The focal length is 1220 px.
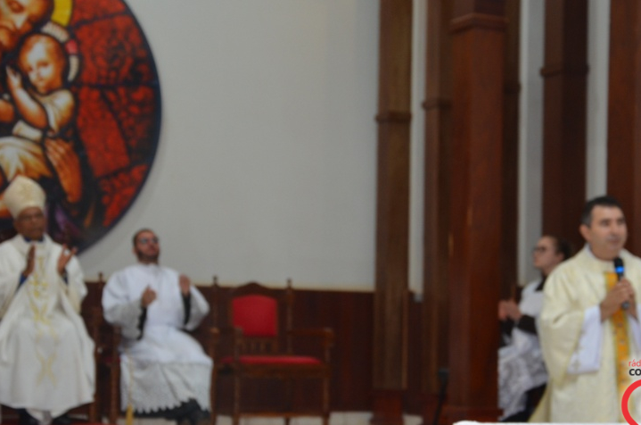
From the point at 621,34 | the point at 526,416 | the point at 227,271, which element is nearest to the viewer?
the point at 621,34

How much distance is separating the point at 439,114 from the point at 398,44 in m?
0.90

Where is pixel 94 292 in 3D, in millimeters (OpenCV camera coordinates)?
(-1669, 590, 9045)

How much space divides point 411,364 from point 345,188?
1.54 m

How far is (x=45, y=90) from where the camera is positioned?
9.04 m

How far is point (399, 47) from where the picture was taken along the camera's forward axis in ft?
33.0

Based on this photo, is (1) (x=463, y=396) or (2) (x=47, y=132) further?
(2) (x=47, y=132)

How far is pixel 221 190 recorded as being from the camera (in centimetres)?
968

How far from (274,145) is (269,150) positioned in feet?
0.20

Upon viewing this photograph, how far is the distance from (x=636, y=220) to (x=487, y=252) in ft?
4.00

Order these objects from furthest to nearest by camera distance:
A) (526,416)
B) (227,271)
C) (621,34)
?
(227,271), (526,416), (621,34)

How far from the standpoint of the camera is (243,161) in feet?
32.1

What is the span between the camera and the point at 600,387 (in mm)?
6050

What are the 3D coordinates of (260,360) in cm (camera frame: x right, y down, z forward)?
(-42, 104, 860)

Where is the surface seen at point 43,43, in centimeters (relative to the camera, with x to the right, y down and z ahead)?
(-205, -125, 905)

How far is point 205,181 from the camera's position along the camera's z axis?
963cm

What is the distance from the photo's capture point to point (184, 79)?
9.60 meters

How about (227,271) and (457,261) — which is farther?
(227,271)

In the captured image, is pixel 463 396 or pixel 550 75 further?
pixel 550 75

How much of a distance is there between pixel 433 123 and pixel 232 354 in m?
2.38

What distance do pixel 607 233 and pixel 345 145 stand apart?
439 cm

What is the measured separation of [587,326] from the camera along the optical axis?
19.8 feet

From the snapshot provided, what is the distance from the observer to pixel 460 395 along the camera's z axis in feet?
23.6
